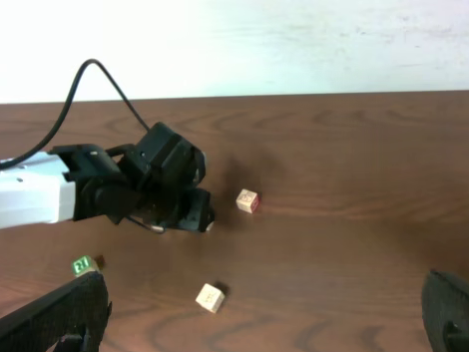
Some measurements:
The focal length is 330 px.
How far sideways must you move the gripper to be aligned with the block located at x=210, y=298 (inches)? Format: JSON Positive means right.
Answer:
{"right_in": -3.1}
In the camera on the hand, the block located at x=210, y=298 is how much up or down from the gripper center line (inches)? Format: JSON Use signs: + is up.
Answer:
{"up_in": -12.1}
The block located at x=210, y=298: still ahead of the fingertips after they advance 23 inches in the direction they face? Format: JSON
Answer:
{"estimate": false}
